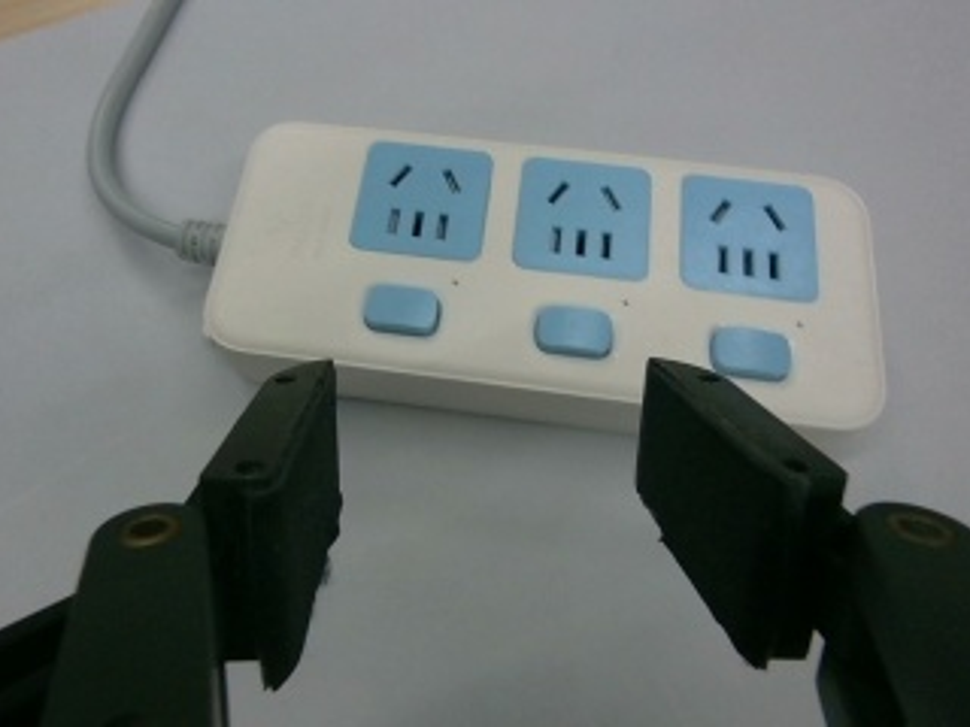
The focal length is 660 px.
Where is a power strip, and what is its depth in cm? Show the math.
Location: (486, 268)
Edge pixels: (221, 252), (878, 318)
Apparent size = √((878 - 221)² + (318 - 252)²) = 660 px
Physical size ≈ 16.5 cm
Distance = focal length × physical size / apparent size = 660 × 16.5 / 660 = 16.5 cm
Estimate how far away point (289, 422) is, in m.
0.083
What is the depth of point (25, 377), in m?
0.191
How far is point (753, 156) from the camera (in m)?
0.213
